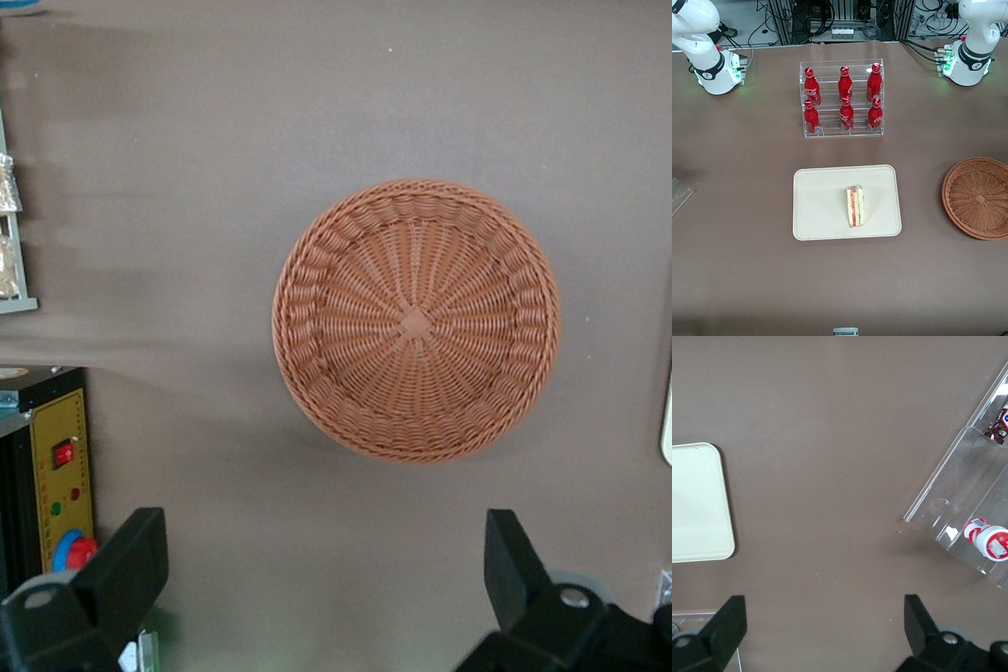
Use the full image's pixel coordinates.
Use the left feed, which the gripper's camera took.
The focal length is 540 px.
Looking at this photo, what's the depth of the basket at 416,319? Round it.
About 60 cm
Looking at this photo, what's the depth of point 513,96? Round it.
About 56 cm
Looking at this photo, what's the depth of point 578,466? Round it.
About 62 cm
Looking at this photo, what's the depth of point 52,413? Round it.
About 58 cm
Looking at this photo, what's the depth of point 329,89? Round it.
About 58 cm
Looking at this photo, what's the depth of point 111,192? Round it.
About 62 cm
